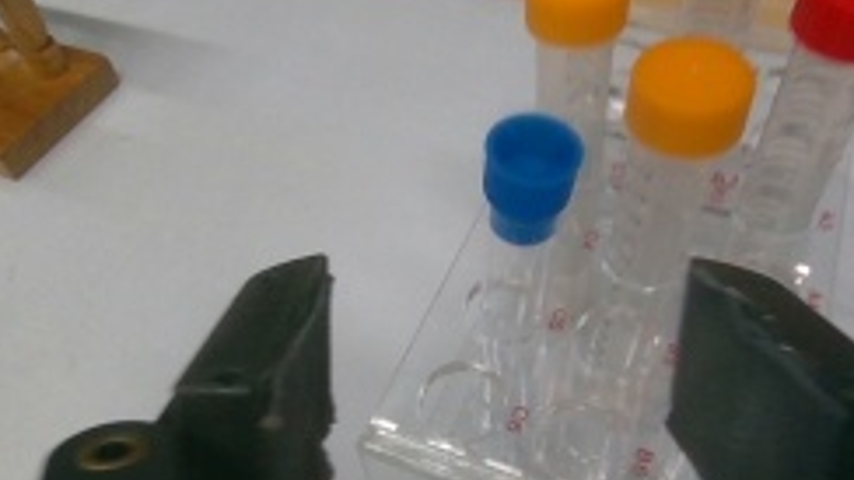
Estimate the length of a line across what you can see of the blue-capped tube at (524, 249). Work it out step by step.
Real size ≈ 6.5 cm
Opposite edges: (506, 461), (536, 112)
Size in the image = √((536 − 506)² + (461 − 112)²) = 350 px
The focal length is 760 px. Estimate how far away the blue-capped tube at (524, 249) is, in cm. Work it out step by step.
Depth = focal length × real size ÷ size in the image = 760 × 6.5 ÷ 350 = 14.1 cm
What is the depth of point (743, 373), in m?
0.084
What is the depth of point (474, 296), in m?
0.167
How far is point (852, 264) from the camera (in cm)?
25.0
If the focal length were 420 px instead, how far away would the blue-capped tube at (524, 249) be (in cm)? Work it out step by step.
Depth = focal length × real size ÷ size in the image = 420 × 6.5 ÷ 350 = 7.8 cm
